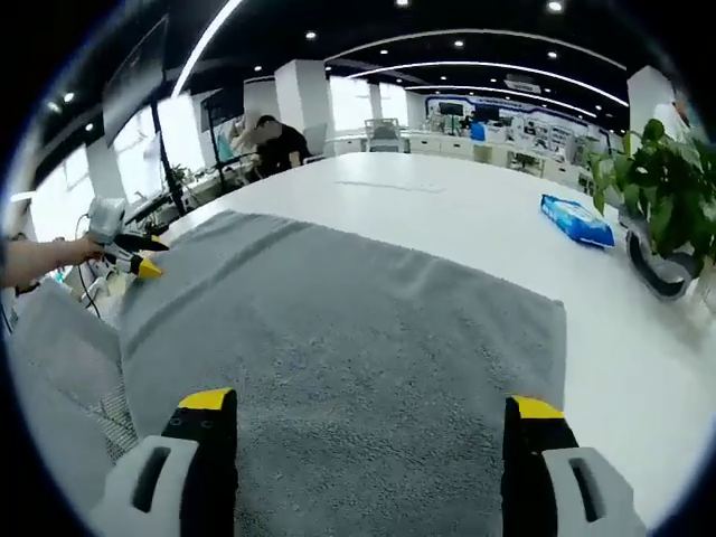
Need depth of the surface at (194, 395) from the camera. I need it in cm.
8.1

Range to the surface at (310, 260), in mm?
276

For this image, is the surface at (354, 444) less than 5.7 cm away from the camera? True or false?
False

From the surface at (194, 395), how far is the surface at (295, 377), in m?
0.080

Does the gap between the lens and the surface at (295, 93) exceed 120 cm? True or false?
True

